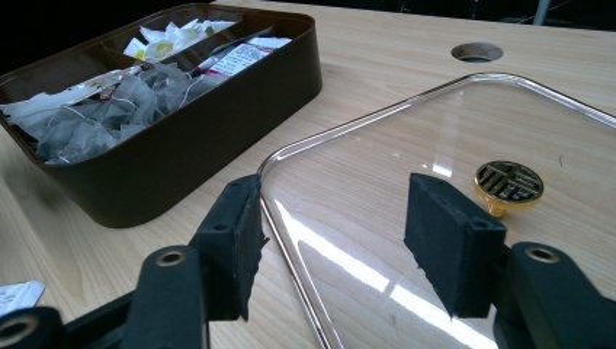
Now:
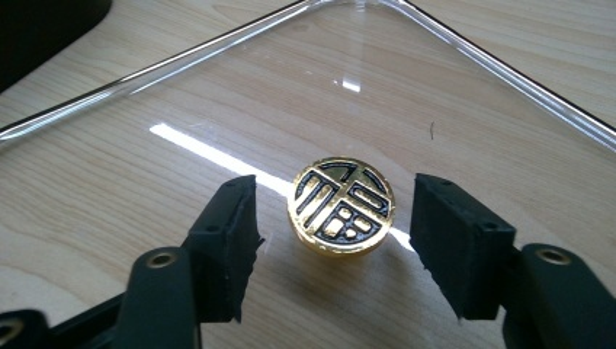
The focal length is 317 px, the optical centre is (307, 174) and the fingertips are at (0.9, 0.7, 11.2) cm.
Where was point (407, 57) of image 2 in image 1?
[538, 117]
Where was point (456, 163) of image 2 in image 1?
[583, 181]
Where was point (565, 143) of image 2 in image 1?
out of view
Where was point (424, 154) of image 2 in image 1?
[555, 174]
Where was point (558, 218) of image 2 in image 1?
out of view
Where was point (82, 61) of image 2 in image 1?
[311, 116]
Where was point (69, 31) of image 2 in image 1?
[304, 99]
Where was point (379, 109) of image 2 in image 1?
[517, 147]
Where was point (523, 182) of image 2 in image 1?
out of view
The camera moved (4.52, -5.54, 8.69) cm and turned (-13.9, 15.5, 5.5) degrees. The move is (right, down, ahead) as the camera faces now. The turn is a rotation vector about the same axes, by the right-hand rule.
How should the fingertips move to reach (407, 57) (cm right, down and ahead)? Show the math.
Same point in image 1: (538, 117)
Lens distortion: small
With the camera's turn undone = (538, 117) rotated by (13.9, -15.5, -5.5) degrees = (429, 29)
Parallax in y = 29 − 57 = -28 px
Pixels from centre = 29 − 174 = -145 px
Depth = (focal length × move down − pixels from centre × move ahead) / parallax = (317 × (-5.54) − (-145) × 8.69) / (-28) = (-1756.18 − (-1260.05)) / (-28) = -496.13 / (-28) = 17.7 cm
Right of the camera = (x − centre x) × depth / focal length = (407 − 307) × 17.7 / 317 = 5.6 cm
Down from the camera = (y − centre y) × depth / focal length = (57 − 174) × 17.7 / 317 = -6.5 cm
From the fingertips = (right, down, depth) − fingertips = (5.6, -6.5, 17.7) − (0.9, 0.7, 11.2) = (4.7, -7.2, 6.5) cm
Between the fingers? no
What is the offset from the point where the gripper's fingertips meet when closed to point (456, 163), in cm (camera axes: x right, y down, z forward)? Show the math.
Same point in image 1: (583, 181)
Lens distortion: small
With the camera's turn undone = (583, 181) rotated by (13.9, -15.5, -5.5) degrees = (460, 89)
Parallax in y = 89 − 163 = -74 px
Pixels from centre = 89 − 174 = -85 px
Depth = (focal length × move down − pixels from centre × move ahead) / parallax = (317 × (-5.54) − (-85) × 8.69) / (-74) = (-1756.18 − (-738.65)) / (-74) = -1017.53 / (-74) = 13.8 cm
Right of the camera = (x − centre x) × depth / focal length = (456 − 307) × 13.8 / 317 = 6.5 cm
Down from the camera = (y − centre y) × depth / focal length = (163 − 174) × 13.8 / 317 = -0.5 cm
From the fingertips = (right, down, depth) − fingertips = (6.5, -0.5, 13.8) − (0.9, 0.7, 11.2) = (5.6, -1.2, 2.6) cm
Between the fingers? no
